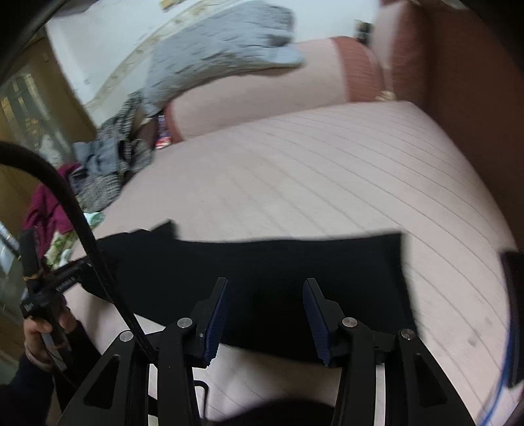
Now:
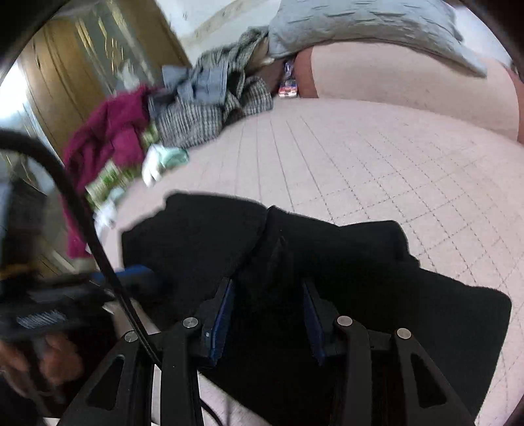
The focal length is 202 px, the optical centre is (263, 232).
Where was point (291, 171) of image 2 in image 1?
[146, 212]
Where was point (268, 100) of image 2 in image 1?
[149, 155]
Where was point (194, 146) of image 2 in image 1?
[105, 207]
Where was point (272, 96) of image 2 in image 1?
[152, 150]
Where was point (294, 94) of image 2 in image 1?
[167, 143]
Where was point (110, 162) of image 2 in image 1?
[56, 231]
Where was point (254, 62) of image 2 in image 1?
[135, 125]
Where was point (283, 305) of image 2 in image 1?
[126, 270]
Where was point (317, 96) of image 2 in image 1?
[183, 139]
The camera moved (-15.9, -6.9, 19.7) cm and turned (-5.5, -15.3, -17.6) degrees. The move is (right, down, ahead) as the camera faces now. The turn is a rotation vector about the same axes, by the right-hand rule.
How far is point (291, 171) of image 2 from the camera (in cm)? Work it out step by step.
Match in image 1: (146, 212)
Lens distortion: too large to triangulate
Depth by eye: about 25.2 cm
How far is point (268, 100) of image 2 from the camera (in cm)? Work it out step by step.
Match in image 1: (149, 155)
Lens distortion: too large to triangulate
Depth by eye: about 51.7 cm
